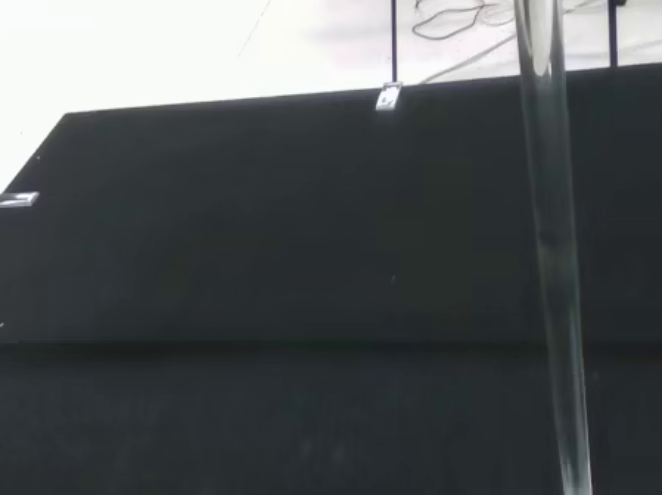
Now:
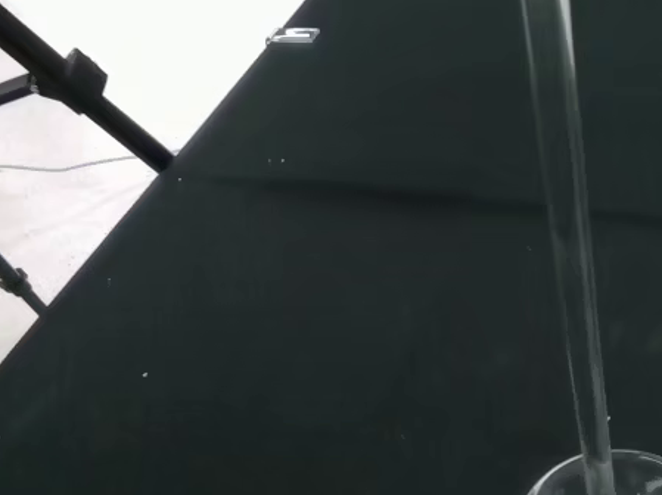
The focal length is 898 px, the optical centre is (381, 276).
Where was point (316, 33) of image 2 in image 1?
[35, 196]
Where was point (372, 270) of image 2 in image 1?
[86, 423]
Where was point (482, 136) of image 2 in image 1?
[191, 282]
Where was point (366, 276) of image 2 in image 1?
[81, 429]
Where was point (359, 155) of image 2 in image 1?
[75, 312]
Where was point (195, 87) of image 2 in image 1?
out of view
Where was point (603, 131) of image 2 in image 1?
[295, 269]
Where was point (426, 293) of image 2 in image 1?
[138, 439]
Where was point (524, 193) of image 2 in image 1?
[226, 332]
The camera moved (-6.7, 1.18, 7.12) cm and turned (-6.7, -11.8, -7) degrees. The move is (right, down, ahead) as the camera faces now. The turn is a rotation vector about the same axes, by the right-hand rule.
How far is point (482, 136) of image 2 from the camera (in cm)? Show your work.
Match in image 1: (191, 282)
Lens distortion: small
Without the rotation = (191, 282) rotated by (6.7, 11.8, 7) degrees = (385, 166)
Parallax in x = 385 - 482 = -97 px
Pixels from centre = 385 - 381 = 4 px
Depth = (focal length * move right - pixels from centre * move ahead) / parallax = (898 * (-6.7) - 4 * 7.12) / (-97) = (-6016.6 - 28.48) / (-97) = -6045.08 / (-97) = 62.3 cm
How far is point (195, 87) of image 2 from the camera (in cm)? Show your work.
Match in image 1: out of view, so can't triangulate
Depth: about 226.4 cm
